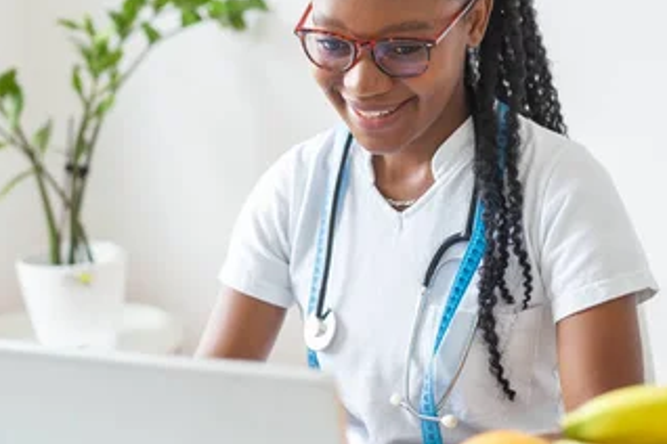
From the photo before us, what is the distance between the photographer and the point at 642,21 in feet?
8.55

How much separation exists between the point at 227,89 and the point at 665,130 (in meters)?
0.97

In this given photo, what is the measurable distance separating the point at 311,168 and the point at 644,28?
3.89ft

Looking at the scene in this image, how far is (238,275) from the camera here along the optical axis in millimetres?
1662

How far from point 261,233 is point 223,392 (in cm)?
86

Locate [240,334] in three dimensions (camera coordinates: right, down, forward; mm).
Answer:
(-119, 143, 1654)

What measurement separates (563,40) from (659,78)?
21 centimetres

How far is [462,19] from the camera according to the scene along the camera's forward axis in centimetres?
152

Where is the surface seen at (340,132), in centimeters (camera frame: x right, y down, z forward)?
(1, -12, 170)

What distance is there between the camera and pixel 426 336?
1.52 metres

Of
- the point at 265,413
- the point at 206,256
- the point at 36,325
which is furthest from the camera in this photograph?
the point at 206,256

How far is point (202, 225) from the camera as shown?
3.04 m

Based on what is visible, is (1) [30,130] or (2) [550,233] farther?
(1) [30,130]

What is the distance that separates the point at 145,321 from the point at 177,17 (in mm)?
690

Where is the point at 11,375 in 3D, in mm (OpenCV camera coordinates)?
(-220, 106, 879)

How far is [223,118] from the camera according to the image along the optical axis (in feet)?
9.73

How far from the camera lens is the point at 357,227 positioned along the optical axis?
1604mm

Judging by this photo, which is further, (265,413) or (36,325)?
(36,325)

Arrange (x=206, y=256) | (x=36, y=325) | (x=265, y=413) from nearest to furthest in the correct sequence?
(x=265, y=413) → (x=36, y=325) → (x=206, y=256)

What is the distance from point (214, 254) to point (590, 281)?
1694 millimetres

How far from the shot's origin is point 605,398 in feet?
2.57

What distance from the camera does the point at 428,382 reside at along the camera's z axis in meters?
1.50

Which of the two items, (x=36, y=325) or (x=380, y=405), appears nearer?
(x=380, y=405)
